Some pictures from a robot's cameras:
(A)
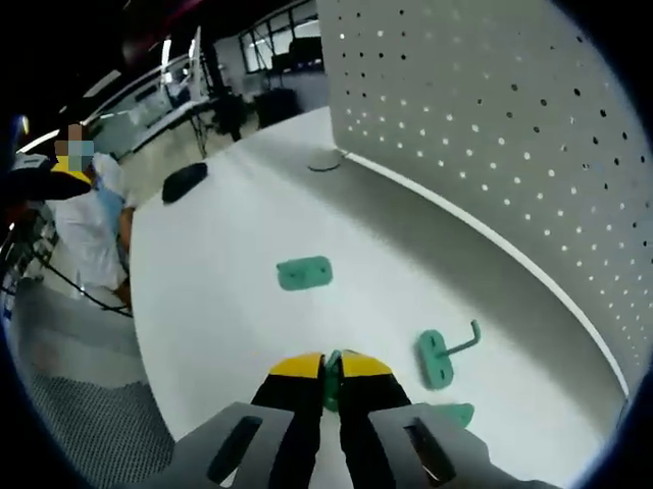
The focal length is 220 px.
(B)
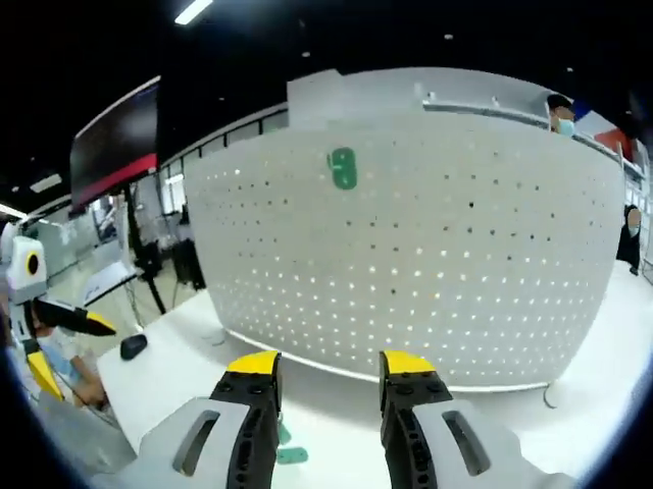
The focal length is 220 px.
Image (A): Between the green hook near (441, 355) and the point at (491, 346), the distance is 51 mm.
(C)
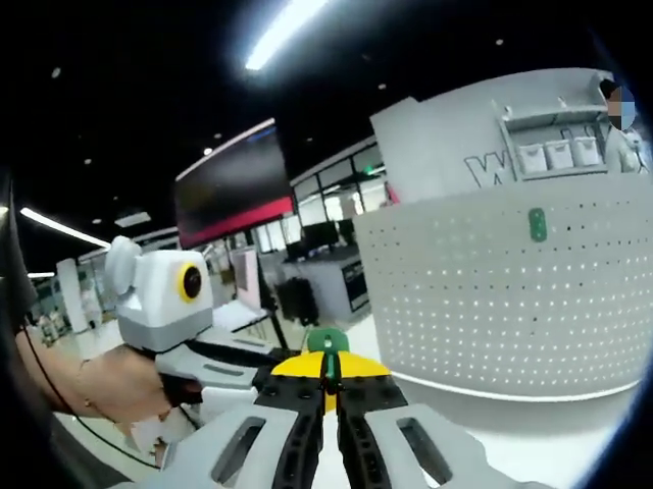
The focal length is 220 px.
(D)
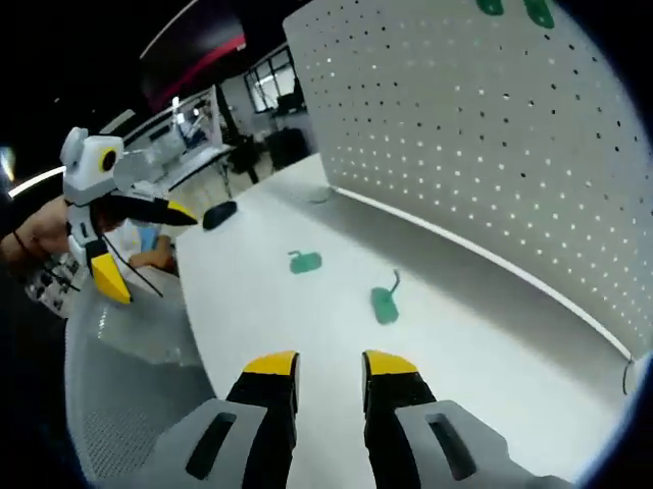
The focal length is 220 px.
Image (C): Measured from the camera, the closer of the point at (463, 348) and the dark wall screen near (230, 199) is the point at (463, 348).
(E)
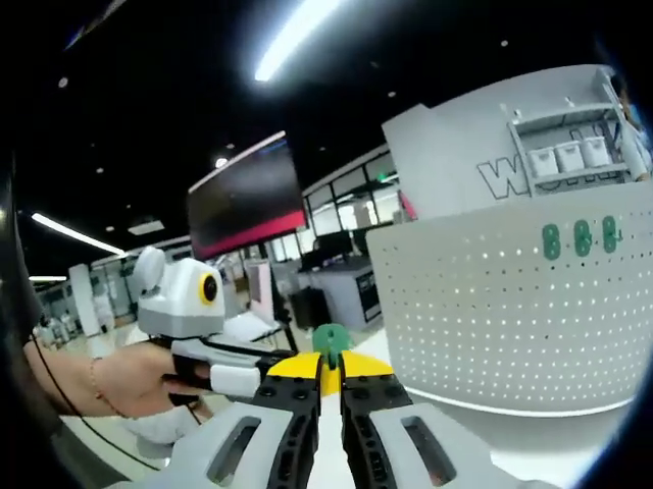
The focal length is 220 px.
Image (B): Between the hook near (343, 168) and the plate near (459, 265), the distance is 158 mm.
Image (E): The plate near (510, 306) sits 219 mm from the camera.
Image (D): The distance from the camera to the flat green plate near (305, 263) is 291 mm.
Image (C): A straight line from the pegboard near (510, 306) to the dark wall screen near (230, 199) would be 816 mm long.
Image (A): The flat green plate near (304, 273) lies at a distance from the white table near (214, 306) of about 90 mm.
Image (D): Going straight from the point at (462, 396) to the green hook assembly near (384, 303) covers 133 mm.
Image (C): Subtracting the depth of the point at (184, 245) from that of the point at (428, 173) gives 1615 mm.
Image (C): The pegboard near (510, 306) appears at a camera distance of 227 mm.
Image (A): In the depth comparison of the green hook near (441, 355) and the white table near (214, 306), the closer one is the green hook.
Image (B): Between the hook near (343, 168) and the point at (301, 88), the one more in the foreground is the hook near (343, 168).
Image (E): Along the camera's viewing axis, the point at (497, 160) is 1823 mm out.
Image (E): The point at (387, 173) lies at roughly 3744 mm from the camera.
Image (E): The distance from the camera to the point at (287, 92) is 1800 mm.
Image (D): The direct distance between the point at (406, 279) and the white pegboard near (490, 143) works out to 186 mm.
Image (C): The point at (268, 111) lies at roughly 2198 mm from the camera.
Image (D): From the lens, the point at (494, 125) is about 138 mm away.
